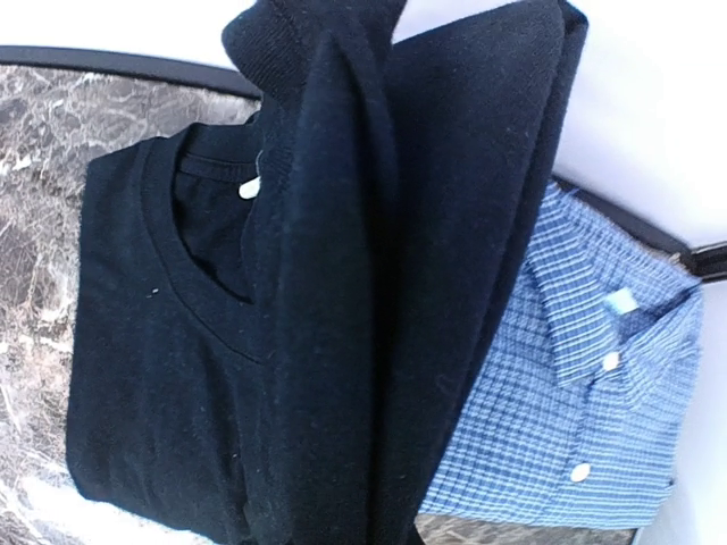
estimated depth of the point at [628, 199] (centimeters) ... 28.5
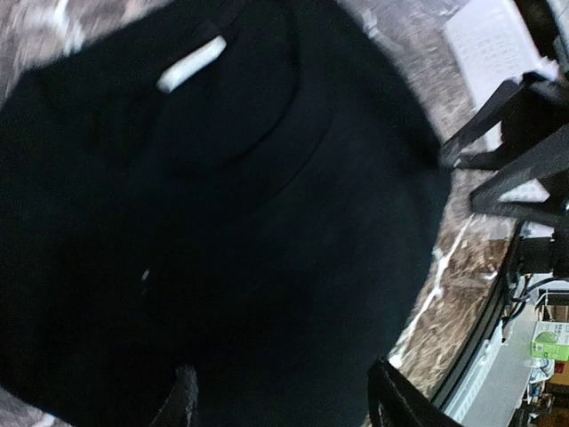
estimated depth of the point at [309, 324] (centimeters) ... 14.3
